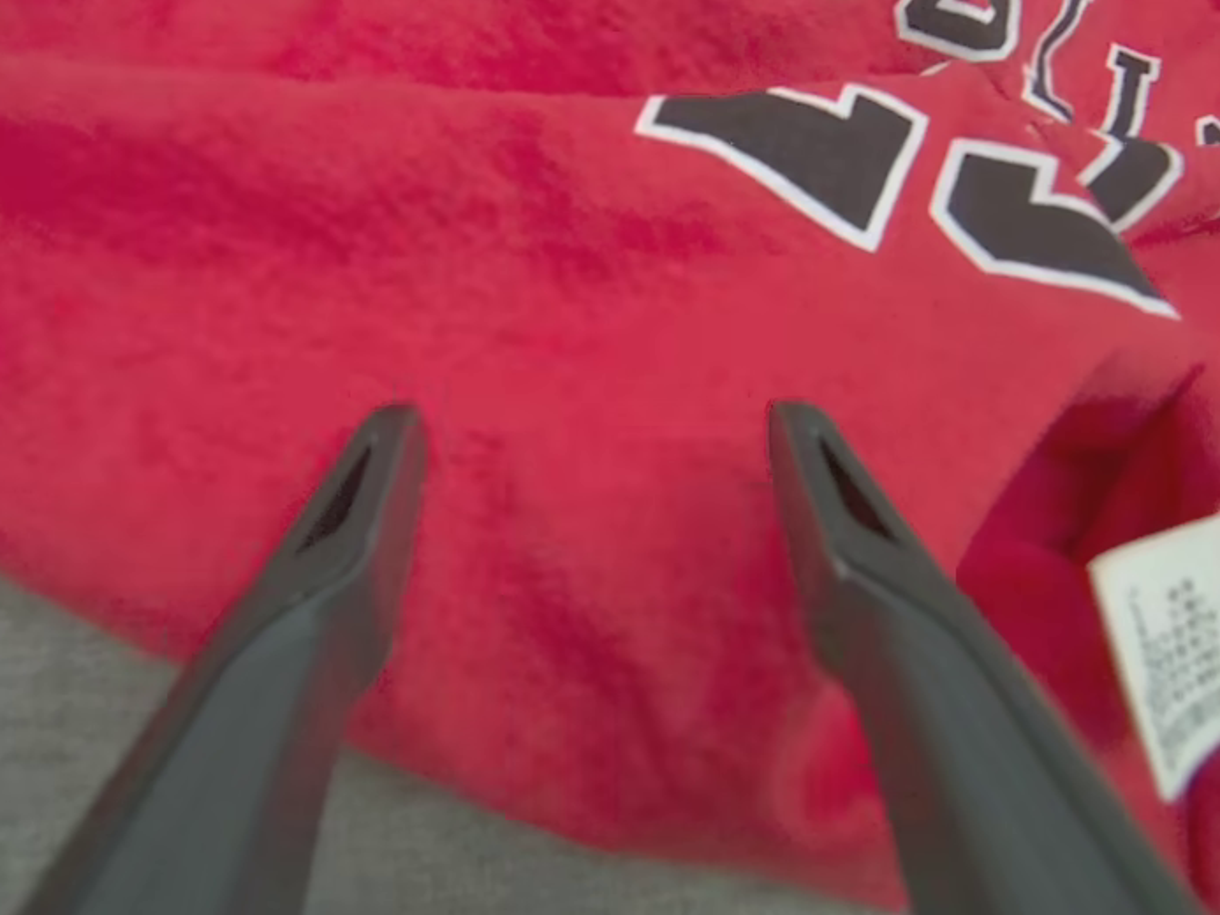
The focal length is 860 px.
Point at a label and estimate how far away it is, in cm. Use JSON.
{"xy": [1173, 655], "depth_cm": 10.1}
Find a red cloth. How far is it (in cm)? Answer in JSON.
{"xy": [546, 132], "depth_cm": 12.9}
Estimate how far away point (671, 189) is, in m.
0.129
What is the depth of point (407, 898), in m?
0.107
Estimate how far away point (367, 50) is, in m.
0.146
